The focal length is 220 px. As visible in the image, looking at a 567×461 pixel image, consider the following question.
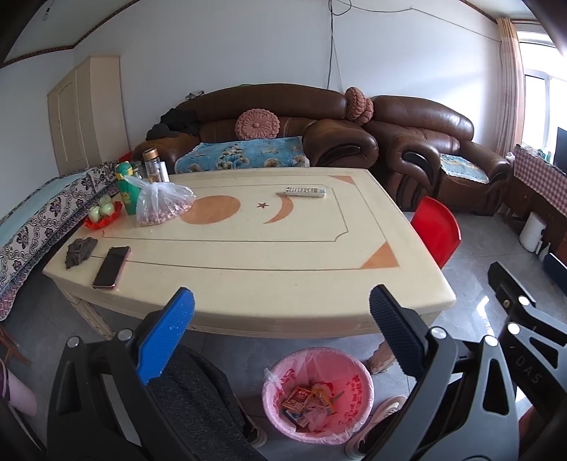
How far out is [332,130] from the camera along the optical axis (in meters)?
1.276

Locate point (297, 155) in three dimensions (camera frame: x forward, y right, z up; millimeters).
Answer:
(1371, 91, 473)

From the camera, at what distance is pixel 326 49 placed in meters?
1.580

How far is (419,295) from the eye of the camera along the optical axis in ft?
1.240

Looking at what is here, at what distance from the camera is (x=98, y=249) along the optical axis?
1.712ft

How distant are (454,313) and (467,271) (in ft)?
1.279

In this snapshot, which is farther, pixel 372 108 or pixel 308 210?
pixel 372 108

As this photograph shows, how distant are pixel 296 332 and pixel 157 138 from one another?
5.737 feet

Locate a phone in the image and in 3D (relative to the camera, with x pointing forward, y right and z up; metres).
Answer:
(112,266), at (0.439, -0.455, -0.101)

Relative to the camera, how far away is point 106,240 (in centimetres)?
56.3

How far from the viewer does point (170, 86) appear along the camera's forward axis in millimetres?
1813

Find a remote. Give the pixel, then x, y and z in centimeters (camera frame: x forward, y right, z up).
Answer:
(305, 192), at (74.3, 7.4, 12.5)

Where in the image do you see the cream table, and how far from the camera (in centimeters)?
[269, 255], 50.5 centimeters

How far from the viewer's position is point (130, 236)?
1.906ft

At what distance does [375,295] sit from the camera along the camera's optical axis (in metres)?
0.106

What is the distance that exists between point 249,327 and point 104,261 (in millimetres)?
453

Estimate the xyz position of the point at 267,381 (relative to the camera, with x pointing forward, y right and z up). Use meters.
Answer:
(0.414, -0.039, -0.356)

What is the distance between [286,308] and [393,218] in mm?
447

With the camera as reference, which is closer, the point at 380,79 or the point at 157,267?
the point at 157,267

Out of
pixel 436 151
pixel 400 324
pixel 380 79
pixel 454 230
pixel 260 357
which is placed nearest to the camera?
pixel 400 324

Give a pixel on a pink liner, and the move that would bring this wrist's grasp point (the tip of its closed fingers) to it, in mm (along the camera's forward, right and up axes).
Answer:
(354, 376), offset (312, 182, -344)
